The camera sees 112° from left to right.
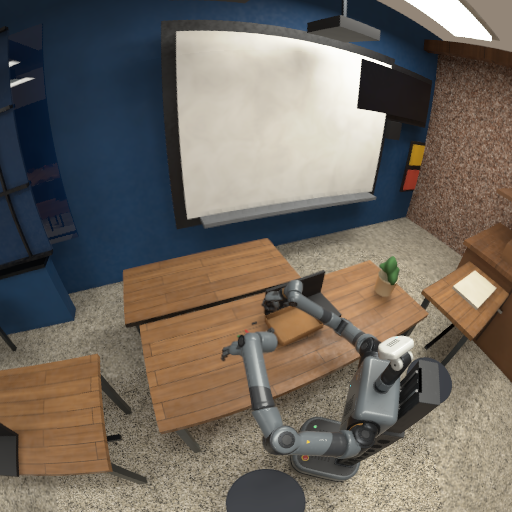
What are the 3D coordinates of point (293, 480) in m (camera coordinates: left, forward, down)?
(-0.195, 1.006, 1.167)

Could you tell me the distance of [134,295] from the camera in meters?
1.741

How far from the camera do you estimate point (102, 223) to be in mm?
2475

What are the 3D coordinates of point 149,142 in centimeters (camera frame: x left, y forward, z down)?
(103.4, 224.5, -110.2)

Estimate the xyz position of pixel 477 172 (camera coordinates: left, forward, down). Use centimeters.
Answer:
(-349.7, 296.0, -131.8)

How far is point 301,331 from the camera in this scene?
151.4 centimetres

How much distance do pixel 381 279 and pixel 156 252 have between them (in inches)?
95.24

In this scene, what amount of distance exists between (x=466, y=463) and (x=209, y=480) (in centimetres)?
207.4

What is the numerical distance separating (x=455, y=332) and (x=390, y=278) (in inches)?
67.13

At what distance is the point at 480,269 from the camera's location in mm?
2060

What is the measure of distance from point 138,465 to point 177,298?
4.344 feet

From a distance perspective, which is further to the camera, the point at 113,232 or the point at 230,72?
the point at 113,232

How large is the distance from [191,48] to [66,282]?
286.8 cm

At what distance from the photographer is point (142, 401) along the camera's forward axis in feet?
5.856

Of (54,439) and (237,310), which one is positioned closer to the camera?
(54,439)

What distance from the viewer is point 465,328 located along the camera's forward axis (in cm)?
148.2

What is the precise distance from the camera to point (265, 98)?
2.144 m

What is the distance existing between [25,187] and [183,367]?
6.425 feet

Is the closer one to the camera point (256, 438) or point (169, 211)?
point (256, 438)

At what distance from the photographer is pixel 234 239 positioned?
10.879 ft

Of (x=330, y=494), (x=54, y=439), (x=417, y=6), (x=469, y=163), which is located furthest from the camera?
(x=469, y=163)

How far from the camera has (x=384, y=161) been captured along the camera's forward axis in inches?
141.72

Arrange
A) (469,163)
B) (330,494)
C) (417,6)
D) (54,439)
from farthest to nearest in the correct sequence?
(469,163)
(417,6)
(330,494)
(54,439)
